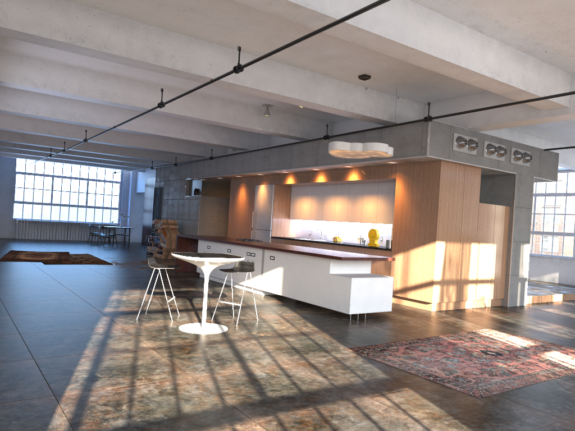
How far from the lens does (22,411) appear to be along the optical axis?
3444 millimetres

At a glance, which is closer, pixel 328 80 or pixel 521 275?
pixel 328 80

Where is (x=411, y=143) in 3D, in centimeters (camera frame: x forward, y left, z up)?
(879, -182, 147)

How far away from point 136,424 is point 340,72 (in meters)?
6.47

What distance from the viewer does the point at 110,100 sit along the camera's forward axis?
363 inches

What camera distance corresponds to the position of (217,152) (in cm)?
1679

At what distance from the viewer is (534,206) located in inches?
675

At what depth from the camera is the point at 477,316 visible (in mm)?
8713

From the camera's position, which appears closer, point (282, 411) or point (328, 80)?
point (282, 411)

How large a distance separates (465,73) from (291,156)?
6.04 m

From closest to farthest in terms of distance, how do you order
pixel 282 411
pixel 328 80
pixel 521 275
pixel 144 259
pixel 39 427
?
1. pixel 39 427
2. pixel 282 411
3. pixel 328 80
4. pixel 521 275
5. pixel 144 259

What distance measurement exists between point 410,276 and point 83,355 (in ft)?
19.8

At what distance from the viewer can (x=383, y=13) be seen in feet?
17.3

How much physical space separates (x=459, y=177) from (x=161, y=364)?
6.48 m

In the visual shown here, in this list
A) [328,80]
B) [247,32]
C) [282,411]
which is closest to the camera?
[282,411]

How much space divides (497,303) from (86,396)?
27.7 ft

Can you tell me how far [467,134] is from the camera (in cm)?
910

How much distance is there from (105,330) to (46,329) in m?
0.66

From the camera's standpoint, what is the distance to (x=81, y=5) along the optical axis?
6186 mm

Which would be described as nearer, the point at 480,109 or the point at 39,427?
the point at 39,427

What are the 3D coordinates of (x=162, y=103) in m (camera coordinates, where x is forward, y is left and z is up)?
(8.42, 2.48, 2.08)

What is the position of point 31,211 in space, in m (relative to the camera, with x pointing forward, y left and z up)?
(22.68, 12.66, 0.69)

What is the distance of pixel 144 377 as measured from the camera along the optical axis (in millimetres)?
4312
